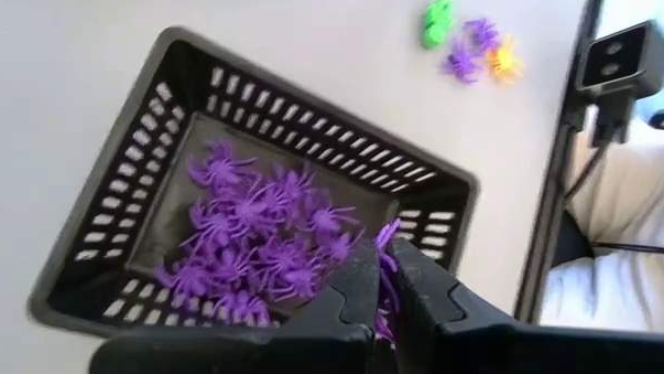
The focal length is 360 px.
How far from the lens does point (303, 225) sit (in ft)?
0.67

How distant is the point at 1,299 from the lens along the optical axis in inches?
6.14

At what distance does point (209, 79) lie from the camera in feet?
0.52

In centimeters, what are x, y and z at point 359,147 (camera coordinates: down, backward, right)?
(-2.0, -18.0, 1.4)

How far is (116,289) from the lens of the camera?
15.8 centimetres

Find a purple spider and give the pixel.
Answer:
(387, 236)

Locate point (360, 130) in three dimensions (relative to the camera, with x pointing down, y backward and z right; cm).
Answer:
(-2.6, -16.8, 1.3)

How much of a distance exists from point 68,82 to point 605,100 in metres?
0.34

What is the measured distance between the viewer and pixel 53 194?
6.56 inches

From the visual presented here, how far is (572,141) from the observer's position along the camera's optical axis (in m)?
0.28

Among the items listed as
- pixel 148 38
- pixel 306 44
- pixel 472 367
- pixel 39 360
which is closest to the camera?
pixel 472 367

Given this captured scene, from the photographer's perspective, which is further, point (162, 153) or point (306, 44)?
point (306, 44)

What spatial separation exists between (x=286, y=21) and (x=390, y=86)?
0.08 meters

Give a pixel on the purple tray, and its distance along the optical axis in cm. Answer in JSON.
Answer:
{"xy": [108, 201], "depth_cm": 13.8}

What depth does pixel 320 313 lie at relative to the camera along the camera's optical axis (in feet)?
0.20

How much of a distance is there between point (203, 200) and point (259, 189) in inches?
1.17

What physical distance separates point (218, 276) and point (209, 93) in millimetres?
91

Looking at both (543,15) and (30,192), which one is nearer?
(30,192)

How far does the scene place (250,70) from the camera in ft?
0.49
